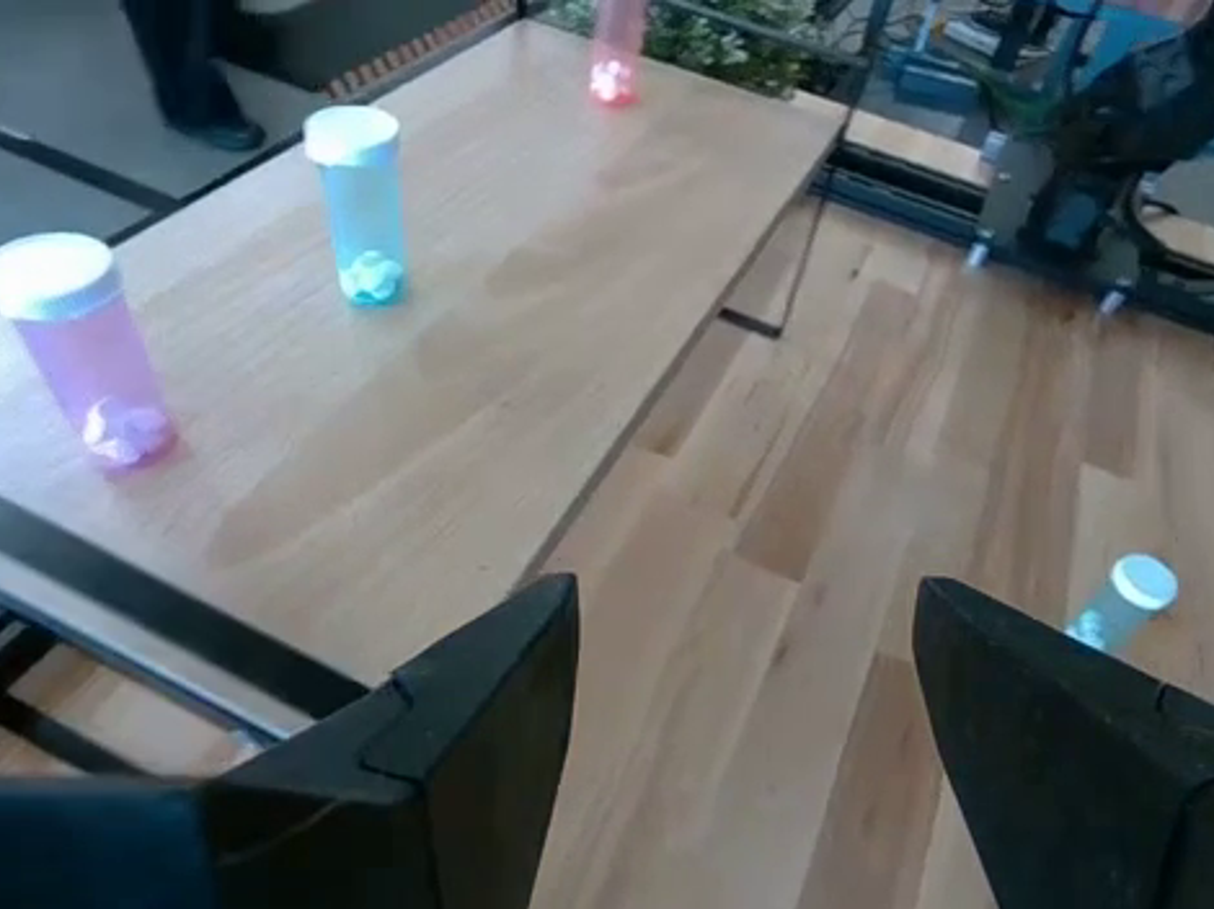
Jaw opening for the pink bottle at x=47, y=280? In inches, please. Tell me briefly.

A gripper closing on the pink bottle at x=47, y=280 needs an opening of about 1.0 in.

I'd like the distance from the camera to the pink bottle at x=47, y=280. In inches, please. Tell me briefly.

The pink bottle at x=47, y=280 has a depth from the camera of 7.5 in.

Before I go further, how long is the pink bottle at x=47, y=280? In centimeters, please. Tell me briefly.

The overall length of the pink bottle at x=47, y=280 works out to 6.5 cm.

